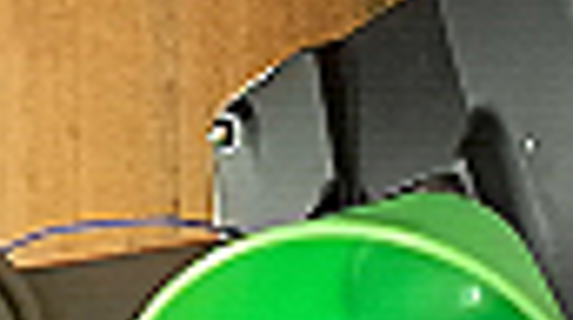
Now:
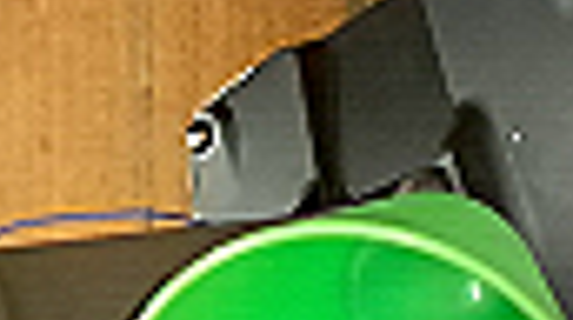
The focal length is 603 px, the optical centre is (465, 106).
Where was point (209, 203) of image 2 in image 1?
[231, 200]
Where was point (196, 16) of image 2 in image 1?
[219, 10]
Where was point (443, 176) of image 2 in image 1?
[456, 183]
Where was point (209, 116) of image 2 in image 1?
[230, 115]
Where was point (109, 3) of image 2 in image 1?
out of view
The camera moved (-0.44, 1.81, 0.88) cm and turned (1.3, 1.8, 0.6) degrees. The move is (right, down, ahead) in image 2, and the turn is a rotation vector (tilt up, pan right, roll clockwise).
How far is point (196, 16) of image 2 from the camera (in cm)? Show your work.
Match in image 1: (219, 10)
Lens distortion: small
Without the rotation = (219, 10) rotated by (-1.3, -1.8, -0.6) degrees = (197, 25)
Parallax in y = 25 - 16 = 9 px, too small to triangulate
Depth by eye ≈ 124.4 cm
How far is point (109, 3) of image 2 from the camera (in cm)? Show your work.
Match in image 1: out of view, so can't triangulate
Depth by eye ≈ 141.9 cm
